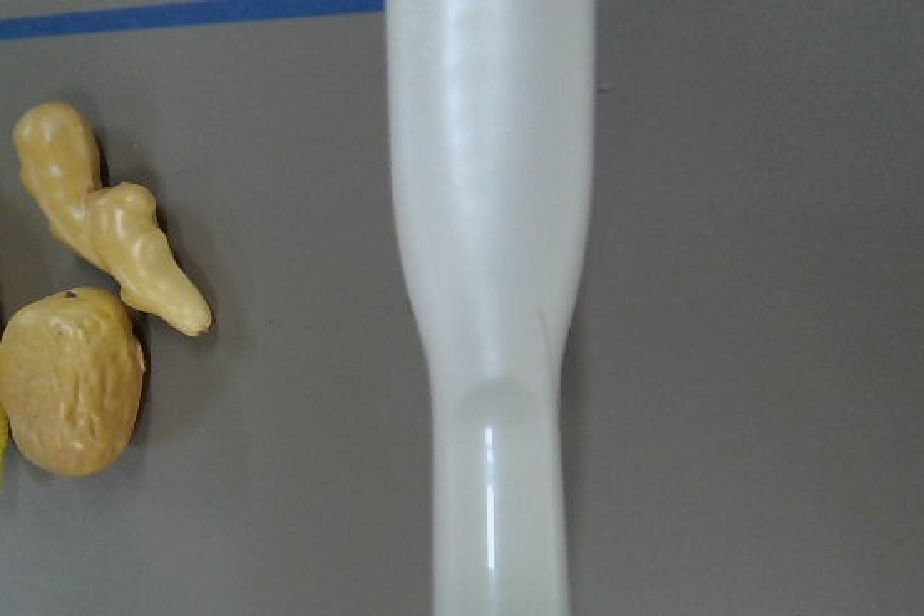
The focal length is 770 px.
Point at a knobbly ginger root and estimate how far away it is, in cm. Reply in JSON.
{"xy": [107, 225], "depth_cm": 35.9}
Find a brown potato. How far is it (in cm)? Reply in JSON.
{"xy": [71, 359], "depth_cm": 35.5}
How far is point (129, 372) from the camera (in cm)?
37.9
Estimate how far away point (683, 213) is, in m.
0.288
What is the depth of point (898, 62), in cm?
25.4
